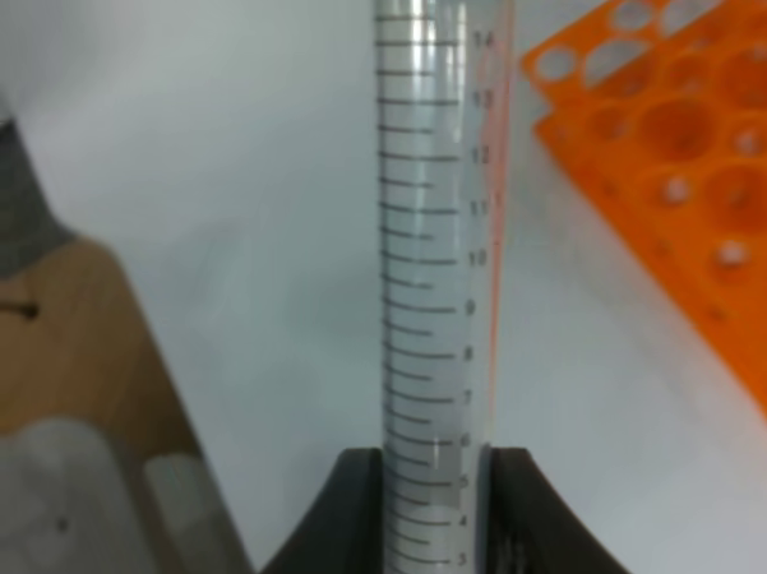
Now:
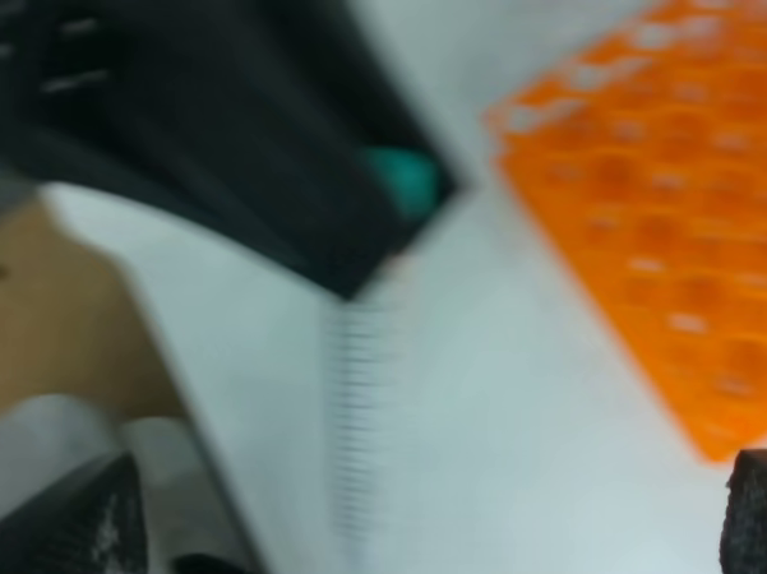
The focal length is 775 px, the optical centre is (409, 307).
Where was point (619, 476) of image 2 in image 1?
[707, 520]
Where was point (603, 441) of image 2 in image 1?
[684, 475]
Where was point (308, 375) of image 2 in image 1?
[318, 385]
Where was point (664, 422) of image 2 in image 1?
[765, 452]
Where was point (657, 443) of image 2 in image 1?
[757, 478]
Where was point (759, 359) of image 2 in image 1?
out of view
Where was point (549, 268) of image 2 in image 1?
[614, 260]
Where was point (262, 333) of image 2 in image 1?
[267, 334]
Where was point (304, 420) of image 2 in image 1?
[310, 438]
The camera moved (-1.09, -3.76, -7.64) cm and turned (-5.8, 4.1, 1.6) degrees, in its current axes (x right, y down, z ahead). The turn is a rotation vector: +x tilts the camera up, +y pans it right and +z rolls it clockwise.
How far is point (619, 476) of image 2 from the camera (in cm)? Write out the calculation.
Same point in image 1: (707, 520)
Lens distortion: small
Corrected for the turn = (707, 520) rotated by (5.8, -4.1, -1.6) degrees = (644, 426)
Disparity in y = 426 - 476 = -50 px
Pixels from centre = 426 - 307 = 119 px
Depth = (focal length * move down - pixels from centre * move ahead) / disparity = (775 * (-3.76) - 119 * (-7.64)) / (-50) = (-2914 - (-909.16)) / (-50) = -2004.84 / (-50) = 40.1 cm
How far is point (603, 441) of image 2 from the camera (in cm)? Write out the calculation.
Same point in image 1: (684, 475)
Lens distortion: small
Corrected for the turn = (684, 475) rotated by (5.8, -4.1, -1.6) degrees = (622, 385)
Disparity in y = 385 - 441 = -56 px
Pixels from centre = 385 - 307 = 78 px
Depth = (focal length * move down - pixels from centre * move ahead) / disparity = (775 * (-3.76) - 78 * (-7.64)) / (-56) = (-2914 - (-595.92)) / (-56) = -2318.08 / (-56) = 41.4 cm
